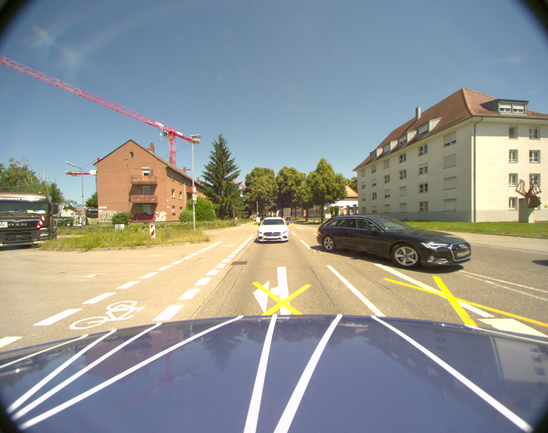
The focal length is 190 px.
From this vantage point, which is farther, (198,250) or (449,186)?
(449,186)

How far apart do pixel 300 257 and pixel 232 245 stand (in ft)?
16.5

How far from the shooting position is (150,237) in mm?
11267

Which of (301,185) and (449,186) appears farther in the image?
(301,185)

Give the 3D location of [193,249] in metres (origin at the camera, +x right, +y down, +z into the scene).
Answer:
(-4.46, 1.65, 10.47)

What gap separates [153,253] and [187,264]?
11.9ft

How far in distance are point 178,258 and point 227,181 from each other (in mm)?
32827

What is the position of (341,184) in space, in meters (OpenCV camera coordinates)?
(10.57, -5.42, 30.76)

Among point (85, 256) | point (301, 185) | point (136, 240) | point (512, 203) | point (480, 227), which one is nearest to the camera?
point (85, 256)

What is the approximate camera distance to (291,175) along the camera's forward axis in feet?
172

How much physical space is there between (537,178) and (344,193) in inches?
844

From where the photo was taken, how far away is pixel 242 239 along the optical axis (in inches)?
546

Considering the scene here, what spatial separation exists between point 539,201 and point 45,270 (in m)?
34.9

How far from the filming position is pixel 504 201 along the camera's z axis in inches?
855

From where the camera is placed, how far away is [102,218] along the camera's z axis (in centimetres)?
2760

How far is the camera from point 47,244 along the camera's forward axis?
10664mm

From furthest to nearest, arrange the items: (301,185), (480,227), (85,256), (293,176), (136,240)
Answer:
1. (293,176)
2. (301,185)
3. (480,227)
4. (136,240)
5. (85,256)

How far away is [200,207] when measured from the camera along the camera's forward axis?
32.7 metres

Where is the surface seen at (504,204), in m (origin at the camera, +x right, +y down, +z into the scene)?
(25.89, -1.62, 21.72)

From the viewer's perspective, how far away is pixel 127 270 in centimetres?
650

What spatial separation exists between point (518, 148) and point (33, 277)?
39793 mm

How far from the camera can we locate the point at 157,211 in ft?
93.4

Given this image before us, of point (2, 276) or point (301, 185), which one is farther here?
point (301, 185)
